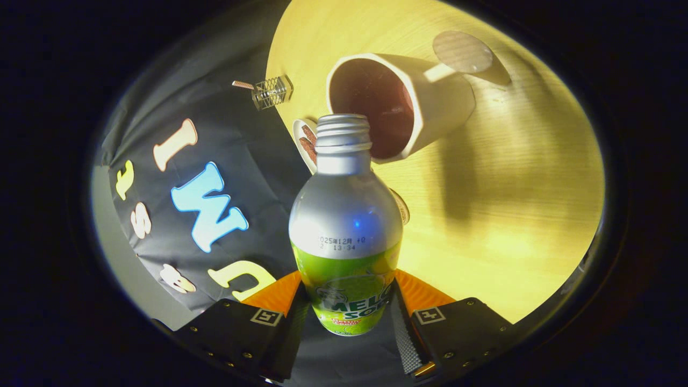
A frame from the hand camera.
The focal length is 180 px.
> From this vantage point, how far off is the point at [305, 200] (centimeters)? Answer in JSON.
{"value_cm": 8.5}
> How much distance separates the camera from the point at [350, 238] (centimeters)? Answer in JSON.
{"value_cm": 7.7}
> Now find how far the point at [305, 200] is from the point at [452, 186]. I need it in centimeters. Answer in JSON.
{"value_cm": 22.0}
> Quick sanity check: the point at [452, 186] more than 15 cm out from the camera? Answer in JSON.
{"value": true}
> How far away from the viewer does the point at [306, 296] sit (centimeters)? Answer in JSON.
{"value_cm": 11.7}
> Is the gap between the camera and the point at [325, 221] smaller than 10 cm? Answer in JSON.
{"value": true}
